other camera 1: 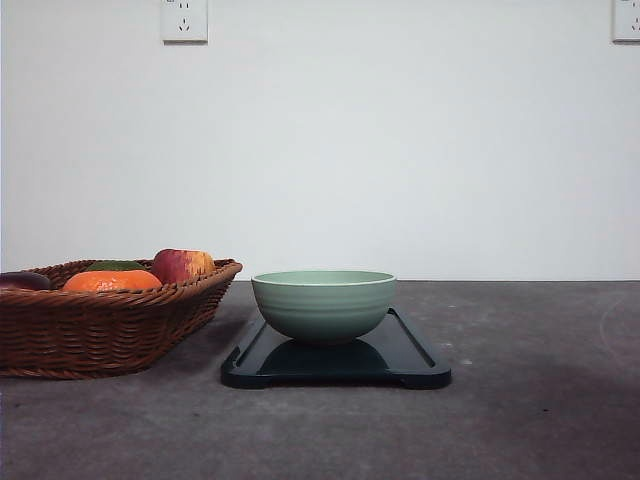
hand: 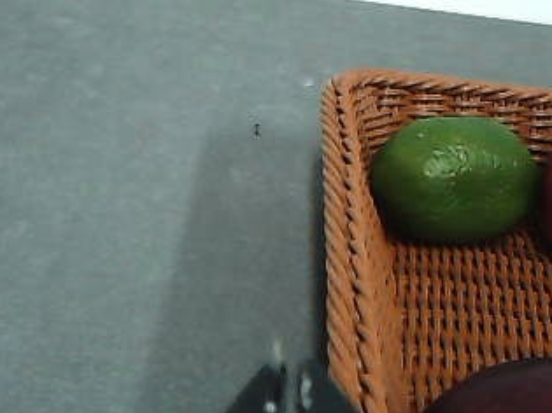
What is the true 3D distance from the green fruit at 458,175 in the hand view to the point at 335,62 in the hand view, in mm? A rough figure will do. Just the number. 269
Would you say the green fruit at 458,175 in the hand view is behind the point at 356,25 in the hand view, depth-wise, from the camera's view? No
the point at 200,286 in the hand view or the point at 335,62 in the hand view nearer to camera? point at 200,286 in the hand view
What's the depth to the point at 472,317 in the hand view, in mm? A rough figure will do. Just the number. 326
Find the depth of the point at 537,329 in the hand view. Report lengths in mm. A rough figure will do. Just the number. 324
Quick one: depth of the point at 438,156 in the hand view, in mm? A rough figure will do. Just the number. 341
